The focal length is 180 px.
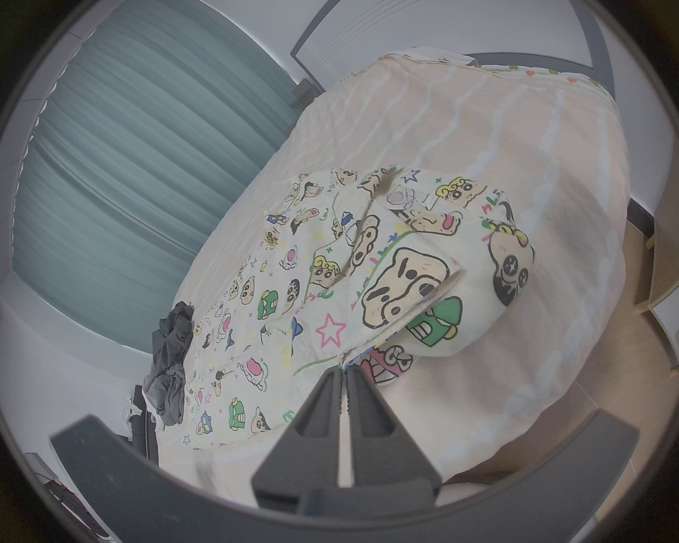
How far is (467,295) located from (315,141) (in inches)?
23.43

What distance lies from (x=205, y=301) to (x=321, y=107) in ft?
2.487

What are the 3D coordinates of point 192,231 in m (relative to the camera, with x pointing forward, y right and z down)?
(1.328, -1.284, -0.351)

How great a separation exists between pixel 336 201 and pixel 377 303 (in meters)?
0.189

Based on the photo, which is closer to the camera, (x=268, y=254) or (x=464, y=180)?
(x=464, y=180)

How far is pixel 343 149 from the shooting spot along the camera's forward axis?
350mm

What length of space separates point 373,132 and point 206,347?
572 millimetres

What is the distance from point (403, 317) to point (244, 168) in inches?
66.77

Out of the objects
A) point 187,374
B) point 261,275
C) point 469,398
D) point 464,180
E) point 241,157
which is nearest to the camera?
point 469,398

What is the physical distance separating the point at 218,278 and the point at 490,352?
25.53 inches

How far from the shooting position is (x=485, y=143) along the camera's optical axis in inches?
5.94

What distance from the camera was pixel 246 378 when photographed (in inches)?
7.99

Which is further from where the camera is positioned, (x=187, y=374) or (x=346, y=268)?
(x=187, y=374)

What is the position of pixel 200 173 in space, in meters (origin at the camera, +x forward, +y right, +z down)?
(1.130, -1.103, -0.785)

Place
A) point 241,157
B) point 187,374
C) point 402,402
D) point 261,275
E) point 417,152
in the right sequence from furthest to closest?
point 241,157, point 187,374, point 261,275, point 417,152, point 402,402

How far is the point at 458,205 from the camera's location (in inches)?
5.66

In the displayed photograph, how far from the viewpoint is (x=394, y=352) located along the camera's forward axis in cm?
10.6

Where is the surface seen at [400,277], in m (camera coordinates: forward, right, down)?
(0.097, 0.034, 0.003)

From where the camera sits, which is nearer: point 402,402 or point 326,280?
point 402,402

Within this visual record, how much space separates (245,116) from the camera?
1.067 m

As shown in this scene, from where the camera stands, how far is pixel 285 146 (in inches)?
35.25

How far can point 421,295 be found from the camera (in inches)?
3.38

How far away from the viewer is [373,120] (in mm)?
307
